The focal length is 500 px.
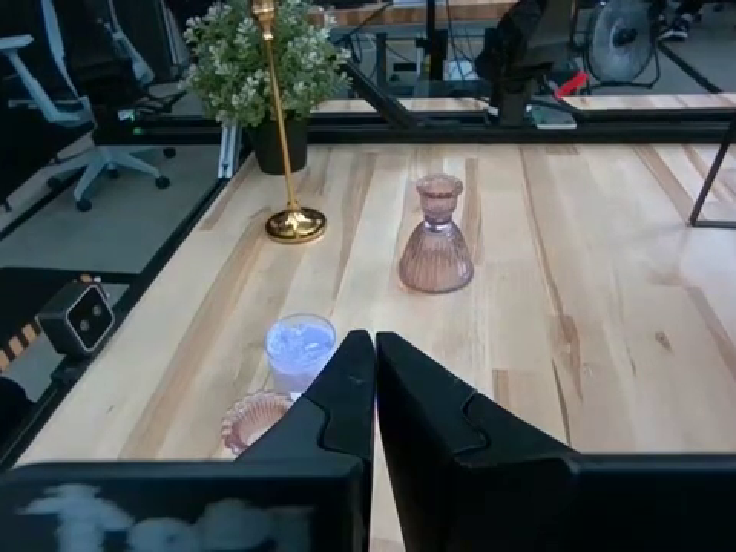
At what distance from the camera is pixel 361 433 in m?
0.064

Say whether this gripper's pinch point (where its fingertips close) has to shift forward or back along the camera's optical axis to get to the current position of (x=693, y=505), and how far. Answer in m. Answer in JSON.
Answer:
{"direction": "back", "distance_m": 0.072}

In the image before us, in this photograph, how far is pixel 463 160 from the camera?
26.14 inches

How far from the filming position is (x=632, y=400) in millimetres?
351

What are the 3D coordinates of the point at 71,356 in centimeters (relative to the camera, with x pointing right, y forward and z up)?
(-24.0, 38.7, -6.5)

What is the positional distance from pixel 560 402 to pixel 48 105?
250.7 cm

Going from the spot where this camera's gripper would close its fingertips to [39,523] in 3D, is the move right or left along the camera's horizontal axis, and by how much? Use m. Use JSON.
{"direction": "left", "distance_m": 0.026}

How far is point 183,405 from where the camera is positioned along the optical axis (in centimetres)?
36.0

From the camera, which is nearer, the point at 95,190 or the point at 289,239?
the point at 289,239

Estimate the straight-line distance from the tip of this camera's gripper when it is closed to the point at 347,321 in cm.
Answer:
31.8

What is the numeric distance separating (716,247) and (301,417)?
536 millimetres

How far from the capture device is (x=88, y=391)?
0.370 metres

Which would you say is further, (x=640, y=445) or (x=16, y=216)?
(x=16, y=216)

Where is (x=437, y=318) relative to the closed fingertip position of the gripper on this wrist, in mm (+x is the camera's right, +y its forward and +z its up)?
(54, 316, -17)

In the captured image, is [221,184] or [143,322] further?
[221,184]

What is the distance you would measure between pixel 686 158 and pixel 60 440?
0.717 m

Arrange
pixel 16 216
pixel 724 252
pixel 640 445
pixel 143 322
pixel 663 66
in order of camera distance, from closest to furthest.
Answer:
pixel 640 445 → pixel 143 322 → pixel 724 252 → pixel 16 216 → pixel 663 66

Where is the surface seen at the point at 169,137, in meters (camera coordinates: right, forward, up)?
(-0.314, 0.770, 0.219)

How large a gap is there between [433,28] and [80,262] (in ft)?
5.264

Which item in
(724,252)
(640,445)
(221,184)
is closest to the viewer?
(640,445)

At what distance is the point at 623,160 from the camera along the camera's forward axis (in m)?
0.636

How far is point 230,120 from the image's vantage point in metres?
0.560

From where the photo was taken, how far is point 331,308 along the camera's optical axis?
1.442 feet

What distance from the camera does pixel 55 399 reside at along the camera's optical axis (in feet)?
1.191

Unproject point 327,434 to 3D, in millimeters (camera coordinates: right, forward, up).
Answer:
(-5, 64, -20)

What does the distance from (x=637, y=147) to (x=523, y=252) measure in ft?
0.960

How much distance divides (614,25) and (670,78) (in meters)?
0.465
